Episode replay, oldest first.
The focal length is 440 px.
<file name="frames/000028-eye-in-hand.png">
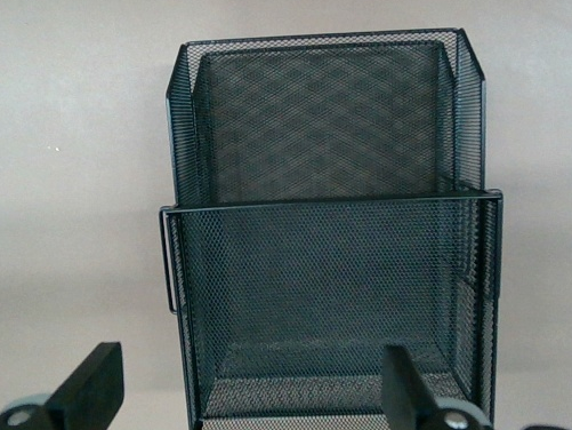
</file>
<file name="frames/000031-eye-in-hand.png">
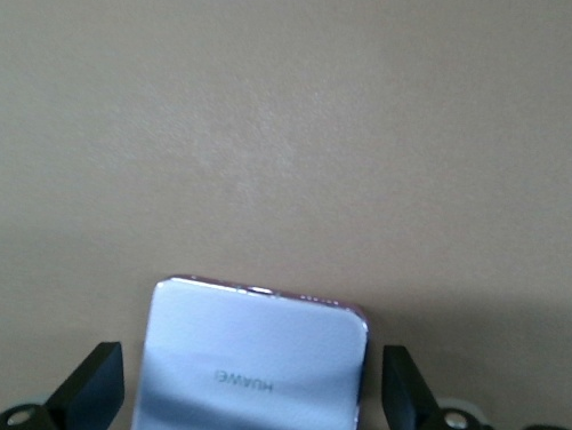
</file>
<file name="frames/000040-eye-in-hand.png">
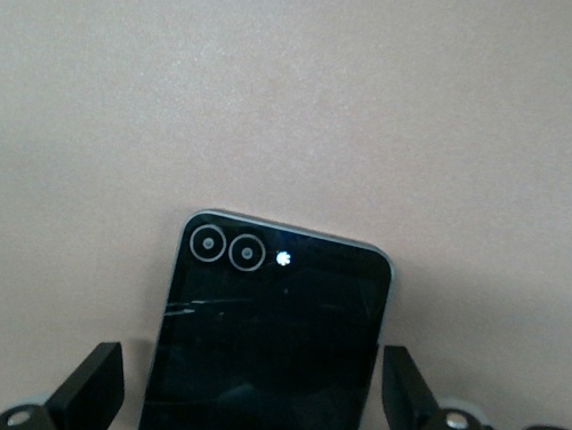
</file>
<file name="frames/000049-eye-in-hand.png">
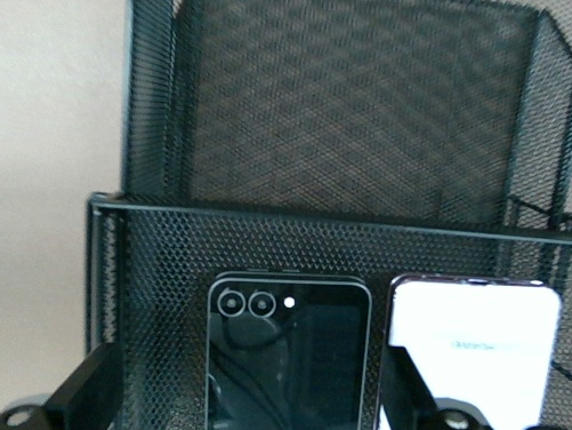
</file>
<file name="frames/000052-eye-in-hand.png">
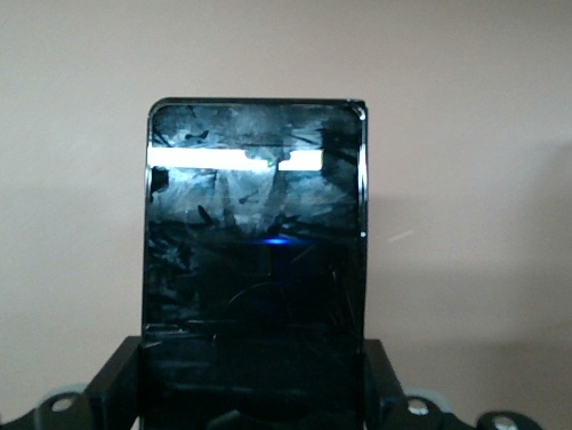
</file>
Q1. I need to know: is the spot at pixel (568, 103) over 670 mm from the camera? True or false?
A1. false

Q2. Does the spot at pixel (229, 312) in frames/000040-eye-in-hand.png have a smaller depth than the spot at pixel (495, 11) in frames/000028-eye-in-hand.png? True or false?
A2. true

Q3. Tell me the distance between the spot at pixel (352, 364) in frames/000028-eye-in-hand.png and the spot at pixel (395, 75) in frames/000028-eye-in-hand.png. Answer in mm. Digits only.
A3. 307

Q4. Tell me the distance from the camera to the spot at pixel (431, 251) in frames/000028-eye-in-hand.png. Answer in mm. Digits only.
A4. 464

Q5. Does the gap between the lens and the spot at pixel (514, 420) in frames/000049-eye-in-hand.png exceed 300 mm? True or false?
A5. false

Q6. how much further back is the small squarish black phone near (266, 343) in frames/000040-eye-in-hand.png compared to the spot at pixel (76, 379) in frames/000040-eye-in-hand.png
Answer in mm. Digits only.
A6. 29

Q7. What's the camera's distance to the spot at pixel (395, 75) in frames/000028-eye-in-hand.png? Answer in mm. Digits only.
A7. 445

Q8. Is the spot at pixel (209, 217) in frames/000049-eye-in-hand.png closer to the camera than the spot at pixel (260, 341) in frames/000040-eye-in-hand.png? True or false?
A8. false

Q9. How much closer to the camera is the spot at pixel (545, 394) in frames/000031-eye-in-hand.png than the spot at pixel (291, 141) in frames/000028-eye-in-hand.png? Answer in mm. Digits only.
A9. 311

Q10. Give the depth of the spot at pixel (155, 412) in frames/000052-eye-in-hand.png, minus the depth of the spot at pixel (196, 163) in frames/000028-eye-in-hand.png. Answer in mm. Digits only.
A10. -267

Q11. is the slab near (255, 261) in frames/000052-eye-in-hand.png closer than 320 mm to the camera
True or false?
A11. true

